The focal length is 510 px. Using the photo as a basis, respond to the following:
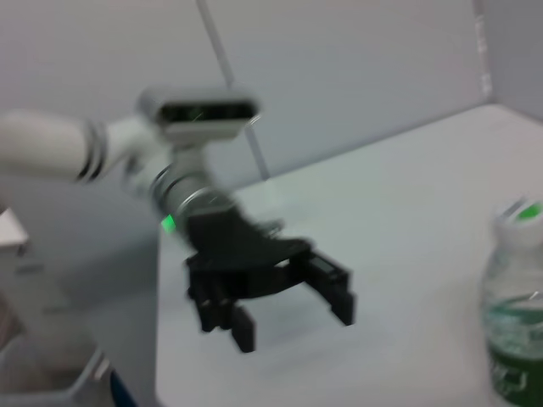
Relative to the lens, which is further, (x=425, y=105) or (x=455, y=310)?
(x=425, y=105)

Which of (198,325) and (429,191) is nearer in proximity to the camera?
(198,325)

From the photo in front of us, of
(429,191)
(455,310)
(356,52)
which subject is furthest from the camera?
(356,52)

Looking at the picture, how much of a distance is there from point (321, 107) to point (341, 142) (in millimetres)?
72

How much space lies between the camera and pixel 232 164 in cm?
84.4

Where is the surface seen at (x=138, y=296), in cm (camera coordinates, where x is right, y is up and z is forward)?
(-24.9, -16.5, 92.8)

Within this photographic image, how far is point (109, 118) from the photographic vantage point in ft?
2.535

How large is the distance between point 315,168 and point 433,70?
0.805 feet

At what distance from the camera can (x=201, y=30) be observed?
74.0 cm

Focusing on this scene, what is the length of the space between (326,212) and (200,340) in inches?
10.19

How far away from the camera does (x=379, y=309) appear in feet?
1.705

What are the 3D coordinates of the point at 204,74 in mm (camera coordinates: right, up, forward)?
(-109, 195, 768)

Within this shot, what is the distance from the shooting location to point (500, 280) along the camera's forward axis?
12.64 inches

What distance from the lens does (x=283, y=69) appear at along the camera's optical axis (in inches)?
30.99

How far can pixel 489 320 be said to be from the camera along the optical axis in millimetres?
334

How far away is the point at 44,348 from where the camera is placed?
4.828ft

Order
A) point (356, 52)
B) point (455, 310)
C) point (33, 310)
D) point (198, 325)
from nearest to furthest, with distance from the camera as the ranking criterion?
point (455, 310), point (198, 325), point (356, 52), point (33, 310)

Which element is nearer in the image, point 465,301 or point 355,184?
point 465,301

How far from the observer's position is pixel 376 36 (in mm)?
789

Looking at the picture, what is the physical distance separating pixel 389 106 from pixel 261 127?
215mm

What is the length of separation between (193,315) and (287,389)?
0.174 meters

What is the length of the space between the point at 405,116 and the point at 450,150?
121 millimetres

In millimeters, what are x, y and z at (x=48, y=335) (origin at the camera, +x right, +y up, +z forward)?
(-639, -365, 1450)
